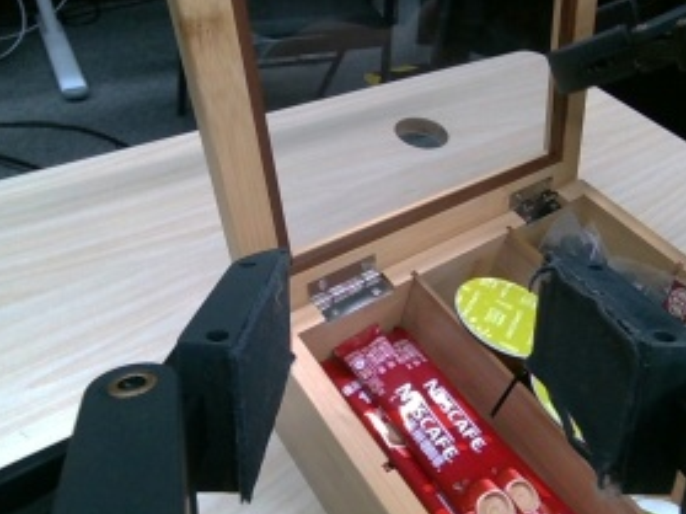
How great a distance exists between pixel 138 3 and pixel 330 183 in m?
2.139

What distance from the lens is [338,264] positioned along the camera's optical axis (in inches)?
9.78

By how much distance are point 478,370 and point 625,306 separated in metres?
0.168

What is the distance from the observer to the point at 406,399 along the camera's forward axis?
234mm

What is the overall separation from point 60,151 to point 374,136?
1373 mm

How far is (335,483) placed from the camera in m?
0.223

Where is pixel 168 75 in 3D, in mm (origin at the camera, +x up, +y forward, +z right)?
(566, 1699, -541)

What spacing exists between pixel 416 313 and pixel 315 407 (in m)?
0.082

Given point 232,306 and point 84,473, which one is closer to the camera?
point 84,473

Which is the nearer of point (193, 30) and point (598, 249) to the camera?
point (193, 30)

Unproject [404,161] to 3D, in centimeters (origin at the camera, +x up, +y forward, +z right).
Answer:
(4.6, 25.9, 3.0)

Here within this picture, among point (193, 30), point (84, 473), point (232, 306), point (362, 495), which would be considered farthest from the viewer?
point (362, 495)

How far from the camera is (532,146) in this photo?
31.0 centimetres

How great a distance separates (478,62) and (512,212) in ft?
0.282

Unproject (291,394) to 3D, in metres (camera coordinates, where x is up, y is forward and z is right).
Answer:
(-0.059, 0.230, -0.022)

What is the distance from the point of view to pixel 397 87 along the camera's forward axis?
0.242 metres

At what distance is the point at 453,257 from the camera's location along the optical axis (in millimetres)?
272

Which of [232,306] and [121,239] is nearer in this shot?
[232,306]

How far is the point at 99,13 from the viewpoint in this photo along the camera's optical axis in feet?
6.352

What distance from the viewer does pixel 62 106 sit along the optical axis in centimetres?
152.0

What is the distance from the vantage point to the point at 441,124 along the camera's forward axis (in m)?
0.267

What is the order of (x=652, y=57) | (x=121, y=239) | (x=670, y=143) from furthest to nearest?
(x=670, y=143) > (x=121, y=239) > (x=652, y=57)

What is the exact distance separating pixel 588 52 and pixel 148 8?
6.878 ft
